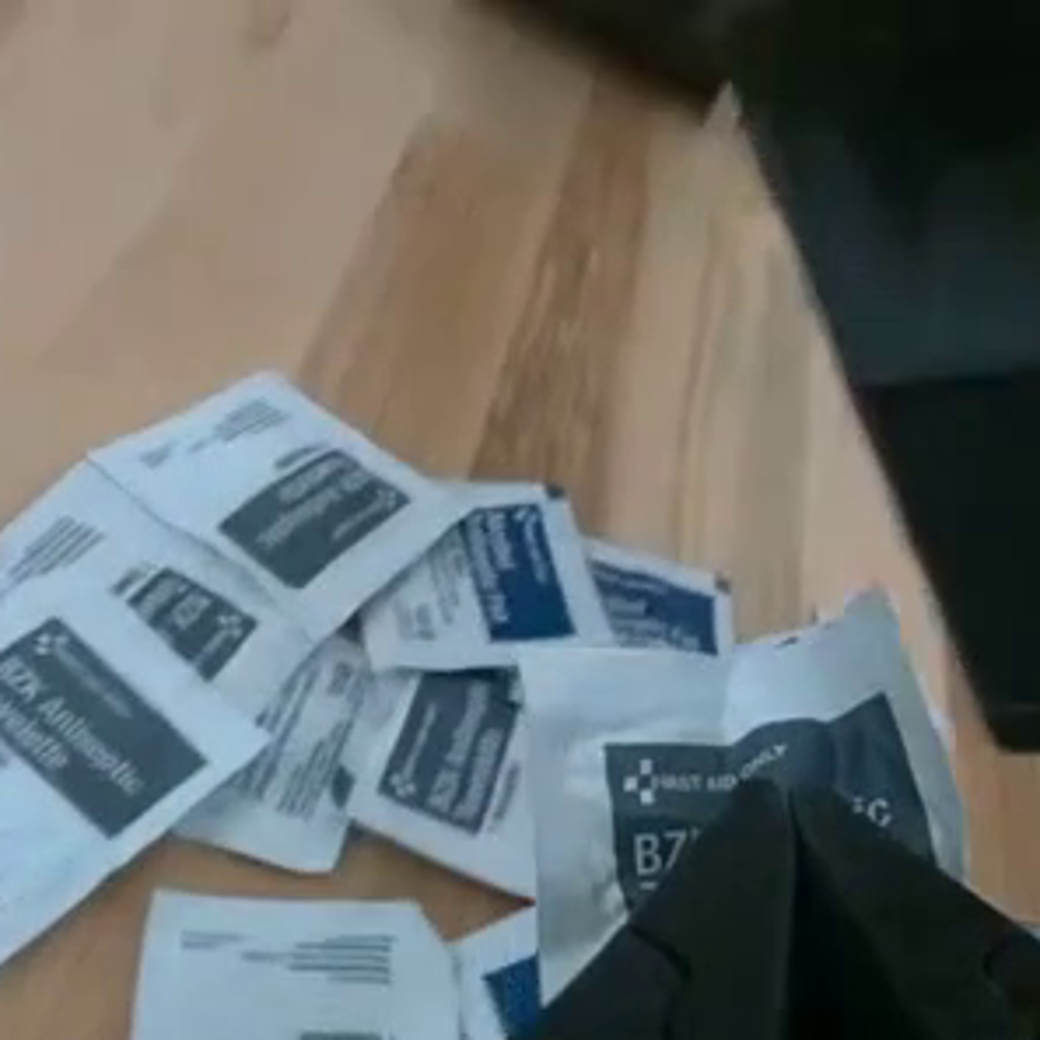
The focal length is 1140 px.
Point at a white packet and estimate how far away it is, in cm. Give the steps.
Pixel: (274, 978)
Edges: (141, 976), (453, 976)
Apparent size = 453 - 141 = 312 px
Actual size ≈ 4.8 cm
Depth = focal length × actual size / apparent size = 1140 × 4.8 / 312 = 17.5 cm
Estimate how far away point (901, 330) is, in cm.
11.5
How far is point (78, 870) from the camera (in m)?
0.173
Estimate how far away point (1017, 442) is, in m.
0.113
